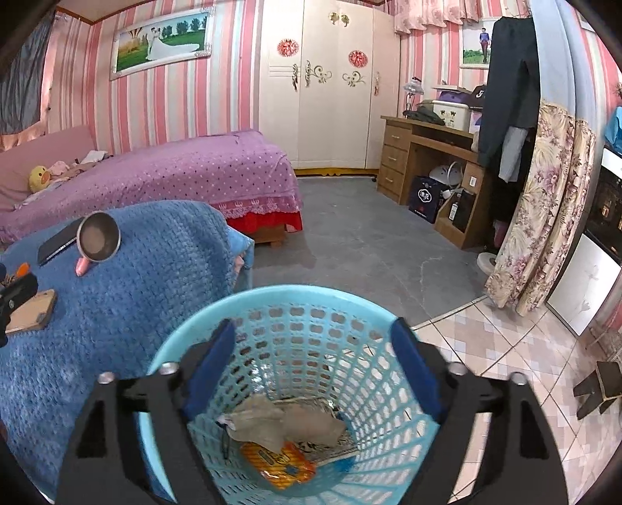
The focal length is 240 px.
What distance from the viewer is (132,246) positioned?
0.293 m

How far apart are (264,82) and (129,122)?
1759 mm

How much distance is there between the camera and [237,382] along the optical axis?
0.890 ft

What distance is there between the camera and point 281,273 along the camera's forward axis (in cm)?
107.8

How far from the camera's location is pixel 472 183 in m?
1.161

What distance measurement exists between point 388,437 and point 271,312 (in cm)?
19.4

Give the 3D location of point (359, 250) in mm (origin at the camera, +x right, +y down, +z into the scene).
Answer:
(255, -23, 1271)

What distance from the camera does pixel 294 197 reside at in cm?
103.5

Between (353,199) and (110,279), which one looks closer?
(110,279)

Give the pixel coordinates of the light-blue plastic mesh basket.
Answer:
[296,307]

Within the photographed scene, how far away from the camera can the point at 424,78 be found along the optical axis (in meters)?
1.783

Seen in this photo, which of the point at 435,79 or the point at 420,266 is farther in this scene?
the point at 435,79

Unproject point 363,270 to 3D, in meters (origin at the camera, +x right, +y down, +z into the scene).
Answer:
(0.246, 0.072, 1.121)

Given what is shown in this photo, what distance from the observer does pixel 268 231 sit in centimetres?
116.5

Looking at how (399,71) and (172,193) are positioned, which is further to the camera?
(399,71)

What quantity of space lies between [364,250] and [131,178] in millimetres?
1233

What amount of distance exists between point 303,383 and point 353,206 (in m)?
1.614

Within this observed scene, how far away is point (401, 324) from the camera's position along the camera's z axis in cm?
10.0
